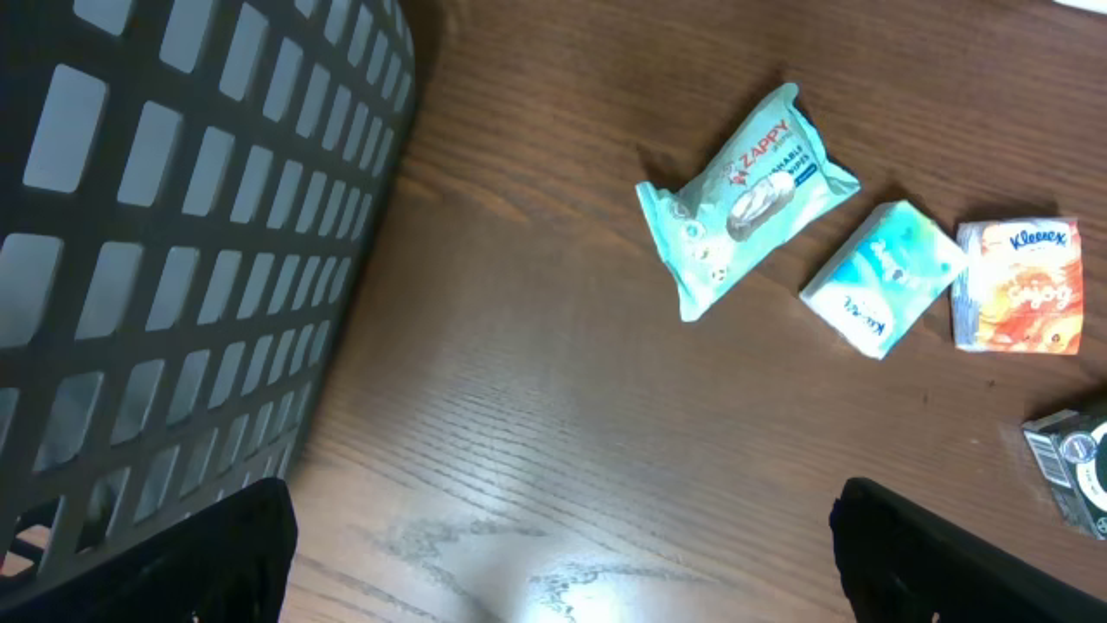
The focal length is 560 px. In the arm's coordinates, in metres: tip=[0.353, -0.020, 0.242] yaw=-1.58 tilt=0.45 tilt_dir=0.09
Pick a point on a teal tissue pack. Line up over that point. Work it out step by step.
Teal tissue pack: at (770, 184)
Where the gripper would land: (575, 364)
Gap right in the image ~ 0.103 m
Gap up in the image ~ 0.100 m
Image right, in the arm's axes = (cos(yaw), sin(yaw)) = (cos(-1.58), sin(-1.58)) = (-0.009, -1.000)
Image up, in the arm's axes = (-sin(yaw), cos(yaw)) = (1.000, -0.009)
Move = gap right * image right + gap up * image up = 0.103 * (-0.009, -1.000) + 0.100 * (1.000, -0.009) = (0.099, -0.104) m
Goal = tip + move = (0.353, -0.020) + (0.099, -0.104) = (0.452, -0.124) m
Length of the move = sqrt(0.099**2 + (-0.104)**2) = 0.144 m
Lined up before moving (within 0.02 m)? 0.144 >= 0.02, so no
